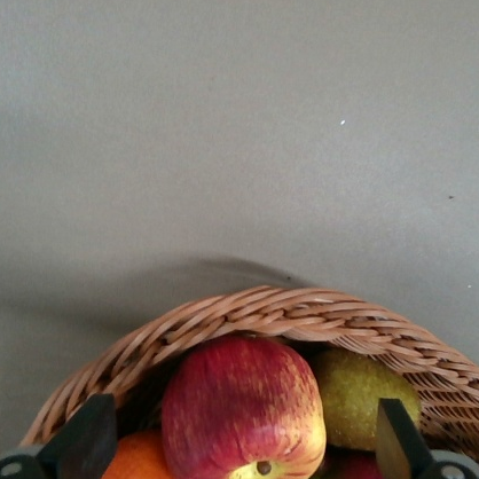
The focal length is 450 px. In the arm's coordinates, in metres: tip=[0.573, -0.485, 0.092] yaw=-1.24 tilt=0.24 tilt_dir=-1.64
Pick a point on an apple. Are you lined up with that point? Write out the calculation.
Apple: pixel (243, 417)
Going straight down, the gripper lands at: (245, 419)
Offset right in the picture ≈ -0.001 m
Offset up in the picture ≈ 0.000 m
Picture right, in the arm's axes = (cos(yaw), sin(yaw)) = (cos(-1.24), sin(-1.24)) = (0.325, -0.946)
Picture up, in the arm's axes = (-sin(yaw), cos(yaw)) = (0.946, 0.325)
Move = offset right * picture right + offset up * picture up = -0.001 * (0.325, -0.946) + 0.000 * (0.946, 0.325) = (0.000, 0.001) m
New position = tip + move = (0.573, -0.485) + (0.000, 0.001) = (0.573, -0.484) m
Distance to move = sqrt(0.000^2 + 0.001^2) = 0.001 m
Lined up (within 0.02 m)? 0.001 < 0.02, so yes
